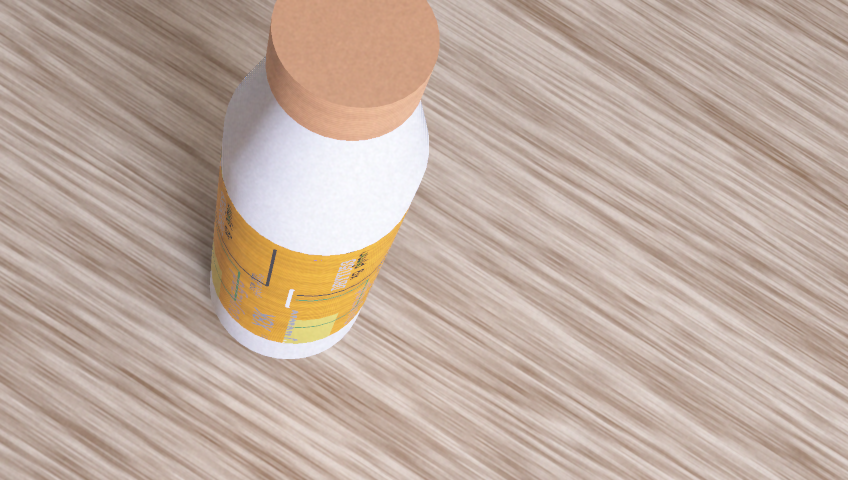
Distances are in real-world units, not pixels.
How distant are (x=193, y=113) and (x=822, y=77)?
20.7 centimetres

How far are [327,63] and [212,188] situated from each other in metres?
0.141

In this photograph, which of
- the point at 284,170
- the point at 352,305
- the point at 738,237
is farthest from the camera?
the point at 738,237

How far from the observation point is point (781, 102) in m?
0.388

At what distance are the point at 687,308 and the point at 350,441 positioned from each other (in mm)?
110

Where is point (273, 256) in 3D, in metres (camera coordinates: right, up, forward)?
(-0.033, -0.004, 0.255)

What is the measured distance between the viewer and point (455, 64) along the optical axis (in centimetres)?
36.8

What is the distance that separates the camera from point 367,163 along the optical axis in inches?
8.83

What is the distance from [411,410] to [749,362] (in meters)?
0.104

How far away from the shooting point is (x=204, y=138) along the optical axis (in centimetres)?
34.3

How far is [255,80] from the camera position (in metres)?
0.229

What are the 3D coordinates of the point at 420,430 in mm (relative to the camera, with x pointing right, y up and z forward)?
(-1, -52, 323)

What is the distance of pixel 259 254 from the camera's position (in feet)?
0.849

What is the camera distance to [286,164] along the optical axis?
8.88 inches

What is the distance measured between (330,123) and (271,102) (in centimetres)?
1.8

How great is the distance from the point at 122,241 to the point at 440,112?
0.337 feet

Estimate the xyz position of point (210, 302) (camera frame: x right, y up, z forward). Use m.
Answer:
(-0.059, -0.017, 0.325)

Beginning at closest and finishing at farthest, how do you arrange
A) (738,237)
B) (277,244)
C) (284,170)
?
(284,170)
(277,244)
(738,237)

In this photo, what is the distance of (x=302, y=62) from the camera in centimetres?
20.4

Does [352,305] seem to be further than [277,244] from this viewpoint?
Yes

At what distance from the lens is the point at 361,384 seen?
12.79 inches
